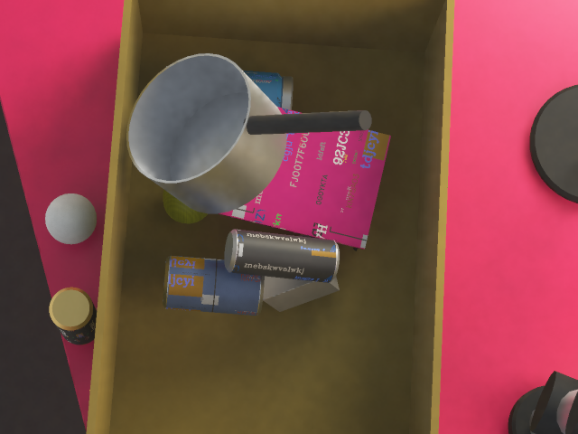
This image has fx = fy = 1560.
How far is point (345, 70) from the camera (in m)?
2.105
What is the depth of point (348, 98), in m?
2.097
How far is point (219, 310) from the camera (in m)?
1.929
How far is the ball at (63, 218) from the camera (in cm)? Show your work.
Actual size ≈ 6.4 cm
Endpoints: (45, 218), (96, 218)
Size in the image = 96 - 45 = 51 px
Depth = focal length × actual size / size in the image = 1560 × 6.4 / 51 = 195.8 cm
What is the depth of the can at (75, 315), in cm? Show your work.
Actual size ≈ 5.1 cm
Endpoints: (56, 325), (94, 306)
Size in the image = √((94 - 56)² + (325 - 306)²) = 42 px
Depth = focal length × actual size / size in the image = 1560 × 5.1 / 42 = 189.4 cm
